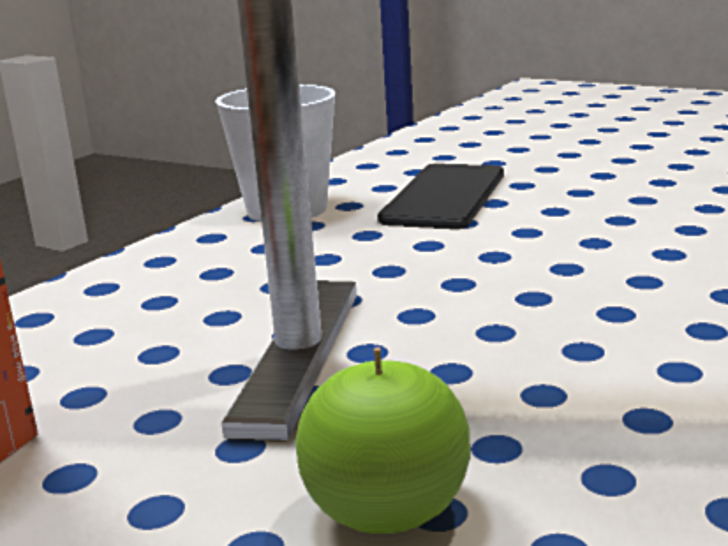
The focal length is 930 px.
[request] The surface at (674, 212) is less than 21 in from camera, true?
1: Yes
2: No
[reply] 2
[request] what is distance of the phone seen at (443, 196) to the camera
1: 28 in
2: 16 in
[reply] 1
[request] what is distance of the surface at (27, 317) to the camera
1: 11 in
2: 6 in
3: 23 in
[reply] 3
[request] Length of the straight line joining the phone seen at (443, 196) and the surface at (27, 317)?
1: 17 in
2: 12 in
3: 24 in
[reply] 2
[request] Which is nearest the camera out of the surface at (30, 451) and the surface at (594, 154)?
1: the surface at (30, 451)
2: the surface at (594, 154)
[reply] 1
